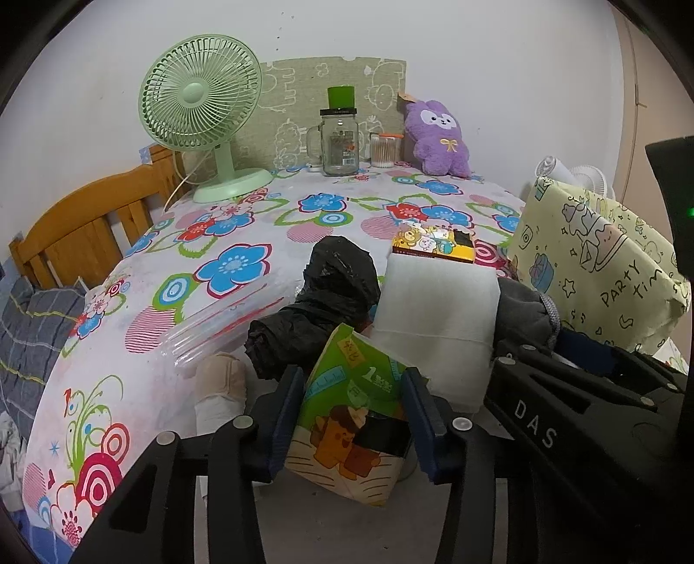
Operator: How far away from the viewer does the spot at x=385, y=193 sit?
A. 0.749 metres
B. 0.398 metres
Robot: B. 0.398 metres
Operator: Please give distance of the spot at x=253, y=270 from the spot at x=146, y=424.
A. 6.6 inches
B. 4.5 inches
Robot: A. 6.6 inches
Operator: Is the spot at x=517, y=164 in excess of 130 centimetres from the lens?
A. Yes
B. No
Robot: B. No
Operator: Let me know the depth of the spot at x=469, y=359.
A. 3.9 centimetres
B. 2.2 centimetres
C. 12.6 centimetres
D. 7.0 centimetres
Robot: C. 12.6 centimetres
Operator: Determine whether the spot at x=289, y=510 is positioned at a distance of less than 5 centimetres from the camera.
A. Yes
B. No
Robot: B. No
